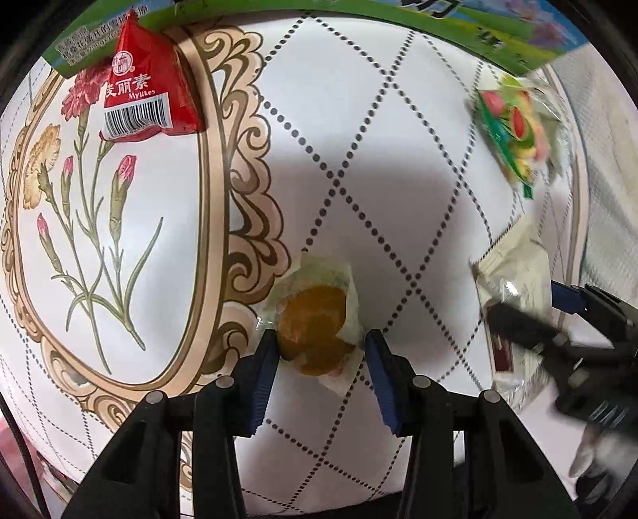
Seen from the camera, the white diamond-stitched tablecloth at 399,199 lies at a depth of 100 mm.
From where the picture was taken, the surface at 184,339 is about 96 mm away.
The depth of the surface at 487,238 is 110 mm.
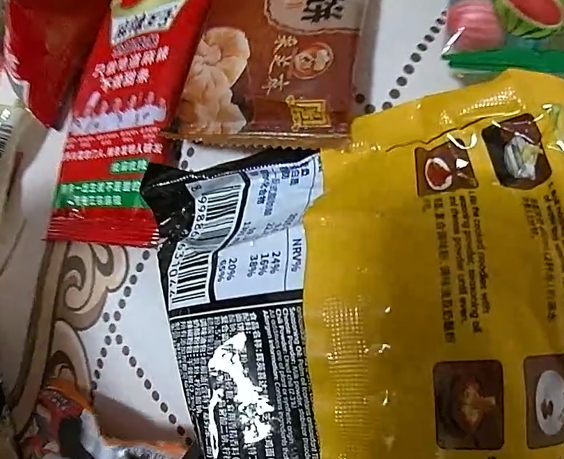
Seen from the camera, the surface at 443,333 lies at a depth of 61 mm.
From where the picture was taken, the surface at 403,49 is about 138 mm away.
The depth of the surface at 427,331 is 62 mm.
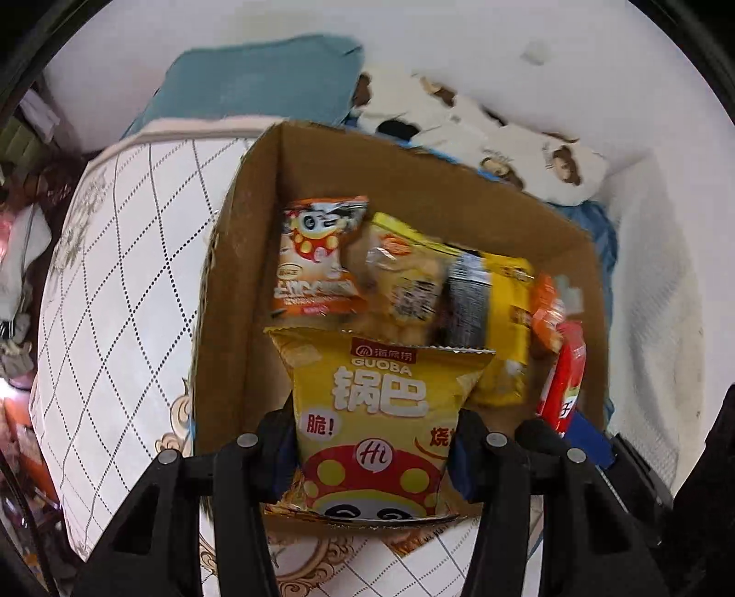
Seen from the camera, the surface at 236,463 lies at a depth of 67 mm.
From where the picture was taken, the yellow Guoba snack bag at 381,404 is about 89 mm away.
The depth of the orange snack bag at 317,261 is 218 mm.
